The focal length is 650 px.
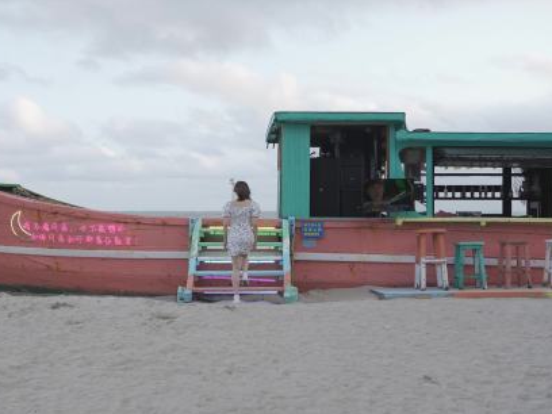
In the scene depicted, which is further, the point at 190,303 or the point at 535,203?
the point at 535,203

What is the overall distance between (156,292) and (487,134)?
17.9ft

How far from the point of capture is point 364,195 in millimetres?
10732

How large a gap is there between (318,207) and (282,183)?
1.29 meters

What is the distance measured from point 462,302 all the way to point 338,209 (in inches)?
127

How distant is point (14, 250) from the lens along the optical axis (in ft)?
29.4

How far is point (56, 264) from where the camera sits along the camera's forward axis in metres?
9.03

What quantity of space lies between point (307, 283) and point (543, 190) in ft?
19.5

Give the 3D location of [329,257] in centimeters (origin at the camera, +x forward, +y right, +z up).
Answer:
(956, 78, -75)

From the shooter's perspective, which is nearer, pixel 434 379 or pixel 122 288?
pixel 434 379

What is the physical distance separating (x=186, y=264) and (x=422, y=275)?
3.37 m

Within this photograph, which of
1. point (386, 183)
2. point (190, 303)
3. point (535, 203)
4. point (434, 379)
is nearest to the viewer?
point (434, 379)

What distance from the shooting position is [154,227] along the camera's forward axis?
9191 mm

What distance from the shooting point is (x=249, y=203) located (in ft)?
28.6

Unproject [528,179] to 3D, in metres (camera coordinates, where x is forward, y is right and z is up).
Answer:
(13.38, 5.05, 0.55)

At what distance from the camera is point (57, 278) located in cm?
910

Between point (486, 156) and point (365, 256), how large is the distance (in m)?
2.95

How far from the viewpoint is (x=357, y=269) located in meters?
9.64

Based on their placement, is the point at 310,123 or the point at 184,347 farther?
the point at 310,123

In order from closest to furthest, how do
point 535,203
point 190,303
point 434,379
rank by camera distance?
point 434,379, point 190,303, point 535,203

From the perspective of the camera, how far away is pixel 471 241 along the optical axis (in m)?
10.1

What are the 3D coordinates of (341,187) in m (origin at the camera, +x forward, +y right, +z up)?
(11.15, 1.11, 0.33)

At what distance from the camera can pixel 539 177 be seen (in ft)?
43.0
